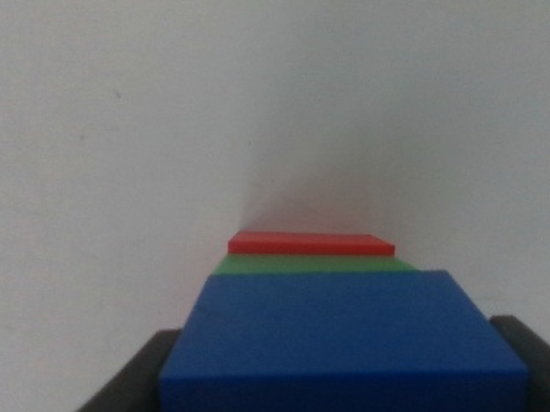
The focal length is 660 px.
1. Find the depth of the spot at <508, 81>. Tell me briefly.
10 in or so.
2. Find the depth of the spot at <386, 401>. Tell me briefly.
4 in or so.
3. Find the depth of the spot at <361, 68>. Tell me briefly.
10 in or so.
4. Find the depth of the spot at <549, 232>. Tell me briefly.
10 in or so.
5. Find the depth of the spot at <235, 339>. Tell me briefly.
5 in or so.
6. Find the depth of the spot at <165, 41>. Tell me briefly.
10 in or so.
7. What's the camera's distance to the spot at <414, 232>? Tell me briefly.
Approximately 10 in.
